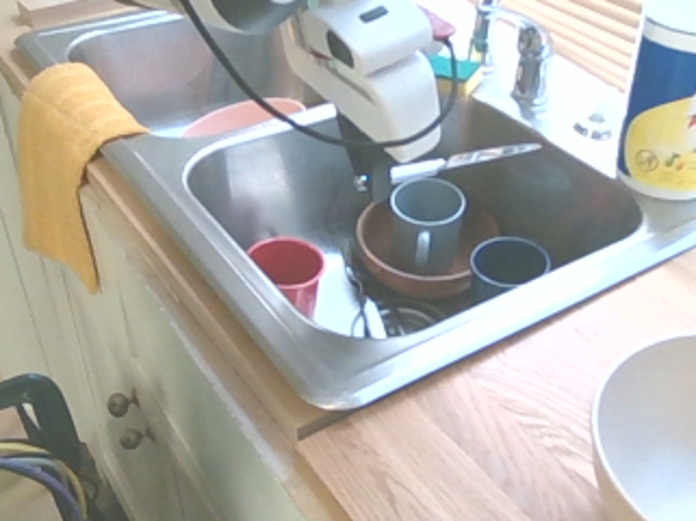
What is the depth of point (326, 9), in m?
0.619
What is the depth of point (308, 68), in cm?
73.8
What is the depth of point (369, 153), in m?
0.729
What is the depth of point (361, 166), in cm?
76.9
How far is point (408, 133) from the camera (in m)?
0.636
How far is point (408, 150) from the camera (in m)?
0.644
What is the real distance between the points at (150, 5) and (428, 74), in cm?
20.1
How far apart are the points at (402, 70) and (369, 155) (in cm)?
12.3
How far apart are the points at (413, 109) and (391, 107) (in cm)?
1.8
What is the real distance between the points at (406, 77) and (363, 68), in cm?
3.6
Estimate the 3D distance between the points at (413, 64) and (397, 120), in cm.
4.2
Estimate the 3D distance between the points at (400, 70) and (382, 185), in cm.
16.6
